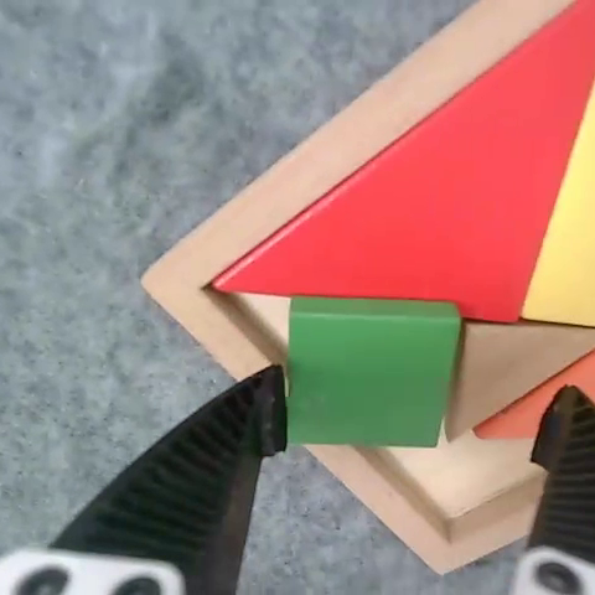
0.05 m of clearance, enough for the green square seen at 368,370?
Yes
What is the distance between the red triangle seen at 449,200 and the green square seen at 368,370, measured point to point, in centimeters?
4.0 cm
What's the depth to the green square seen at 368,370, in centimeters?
12.2 cm
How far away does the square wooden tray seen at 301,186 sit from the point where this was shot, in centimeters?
11.2 cm
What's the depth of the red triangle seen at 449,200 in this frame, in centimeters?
11.3 cm
